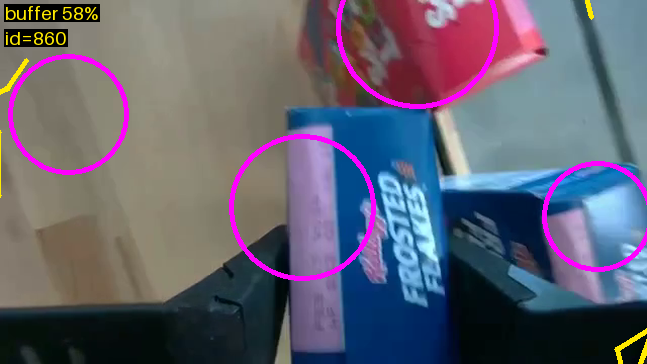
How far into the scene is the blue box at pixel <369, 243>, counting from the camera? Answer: 75 mm or so.
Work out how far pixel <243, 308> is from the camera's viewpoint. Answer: It's 60 mm away.
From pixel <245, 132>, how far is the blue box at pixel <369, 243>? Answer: That's roughly 145 mm.
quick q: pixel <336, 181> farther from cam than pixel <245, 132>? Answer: no
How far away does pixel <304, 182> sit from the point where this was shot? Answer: Its depth is about 80 mm.
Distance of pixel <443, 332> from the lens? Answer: Around 72 mm.
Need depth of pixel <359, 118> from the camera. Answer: It's 83 mm away.
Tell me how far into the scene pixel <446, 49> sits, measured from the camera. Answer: About 89 mm.
